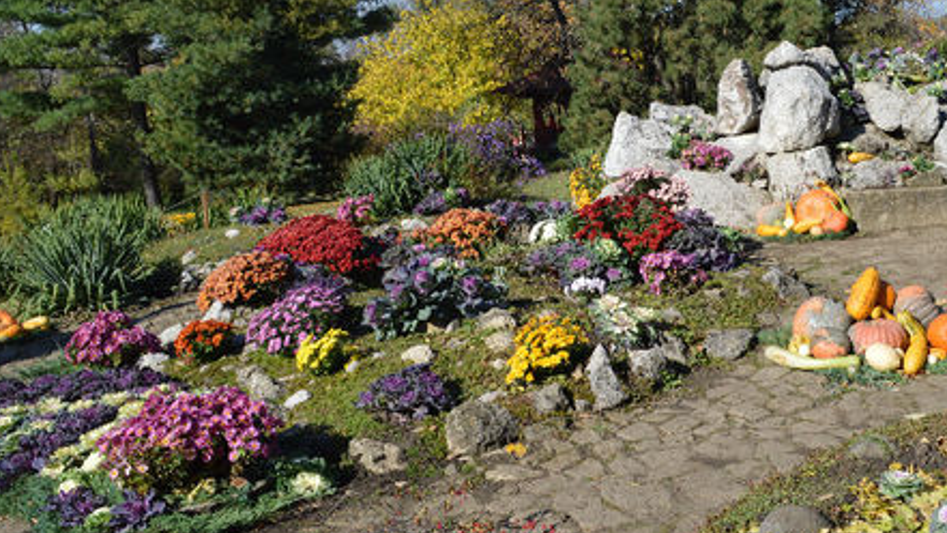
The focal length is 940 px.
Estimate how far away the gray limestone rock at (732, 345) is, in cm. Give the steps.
Endpoints: (703, 343), (754, 341)
Real size ~ 39.1 cm
Size in pixels = sqrt((754 - 703)**2 + (343 - 341)**2) = 51 px
Depth = focal length * real size / size in pixels = 940 * 39.1 / 51 = 720.7 cm
